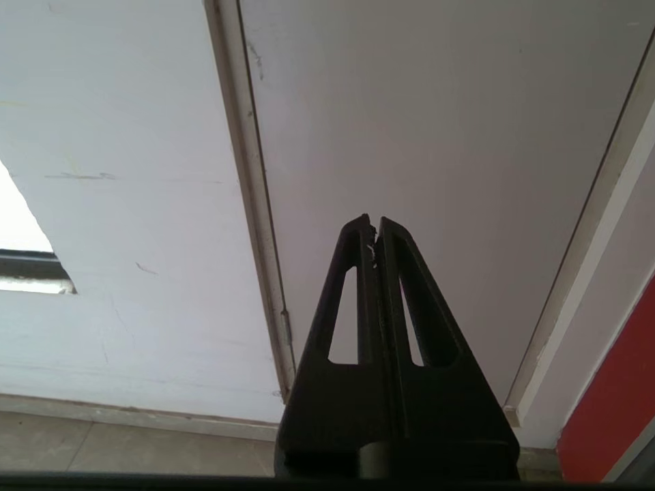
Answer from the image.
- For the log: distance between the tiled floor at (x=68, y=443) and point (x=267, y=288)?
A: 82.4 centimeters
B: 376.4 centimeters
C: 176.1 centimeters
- A
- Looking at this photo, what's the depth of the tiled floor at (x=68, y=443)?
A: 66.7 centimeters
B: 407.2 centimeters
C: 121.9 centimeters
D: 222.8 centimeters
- C
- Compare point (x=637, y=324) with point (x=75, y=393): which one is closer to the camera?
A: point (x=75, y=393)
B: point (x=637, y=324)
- B
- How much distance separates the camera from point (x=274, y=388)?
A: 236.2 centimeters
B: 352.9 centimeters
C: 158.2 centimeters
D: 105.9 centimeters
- D
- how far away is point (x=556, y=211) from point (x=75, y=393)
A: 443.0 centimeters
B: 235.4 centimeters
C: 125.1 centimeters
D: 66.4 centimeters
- C
